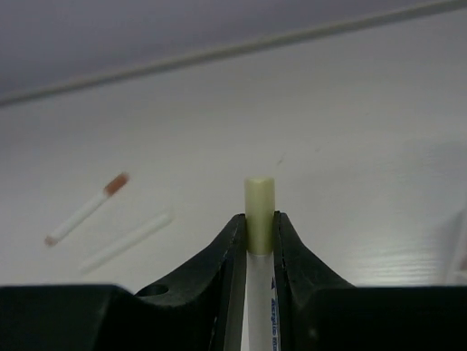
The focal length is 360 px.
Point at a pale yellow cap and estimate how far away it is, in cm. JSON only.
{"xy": [259, 202], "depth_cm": 14.2}
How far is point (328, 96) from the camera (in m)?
0.440
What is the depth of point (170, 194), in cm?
43.1
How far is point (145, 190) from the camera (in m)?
0.444
